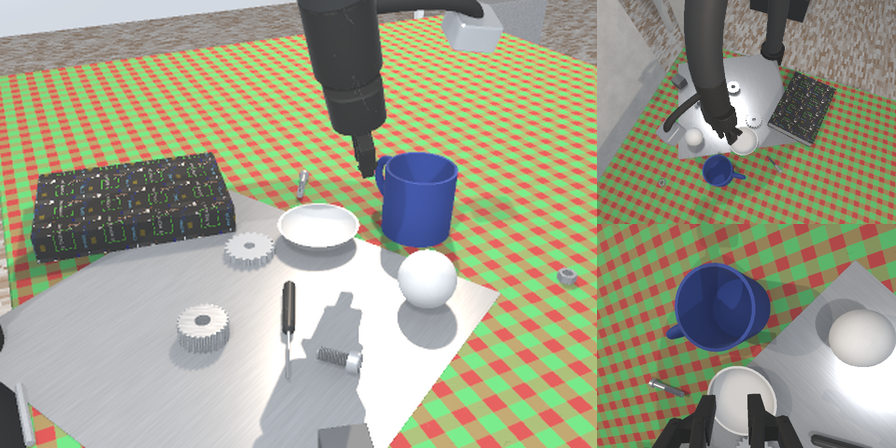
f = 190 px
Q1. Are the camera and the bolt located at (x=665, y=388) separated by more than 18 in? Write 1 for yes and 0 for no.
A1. 0

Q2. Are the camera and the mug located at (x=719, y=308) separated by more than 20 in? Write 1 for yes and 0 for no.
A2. 0

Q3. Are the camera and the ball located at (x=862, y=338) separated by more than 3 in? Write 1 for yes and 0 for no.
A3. 1

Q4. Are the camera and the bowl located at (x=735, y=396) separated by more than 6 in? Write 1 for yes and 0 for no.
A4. 1

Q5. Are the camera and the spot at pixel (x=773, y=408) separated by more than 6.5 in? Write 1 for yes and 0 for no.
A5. 1

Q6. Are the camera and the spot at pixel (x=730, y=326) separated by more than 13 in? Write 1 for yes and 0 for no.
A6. 0

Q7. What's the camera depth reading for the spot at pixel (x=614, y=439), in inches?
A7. 13.2 in

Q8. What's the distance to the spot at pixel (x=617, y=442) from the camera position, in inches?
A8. 13.2 in

